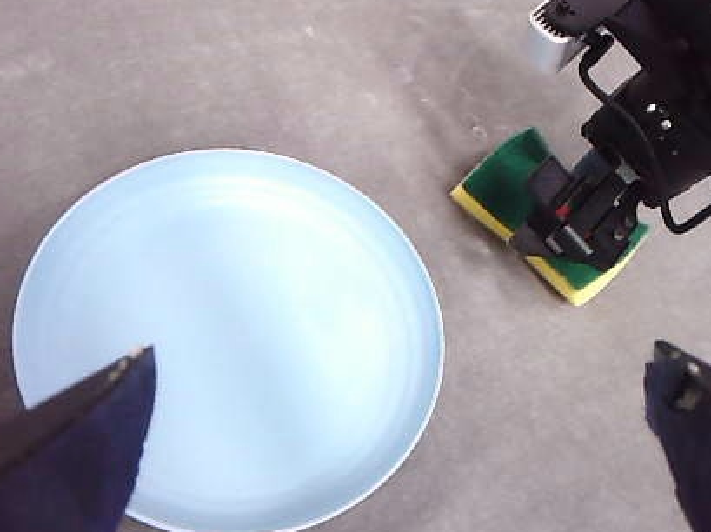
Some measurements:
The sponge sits 0.35 m from the gripper's fingertips.
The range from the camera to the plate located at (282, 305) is 0.41 m.
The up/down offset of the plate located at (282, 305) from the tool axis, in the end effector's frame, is 0.12 m down.
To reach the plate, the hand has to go left.
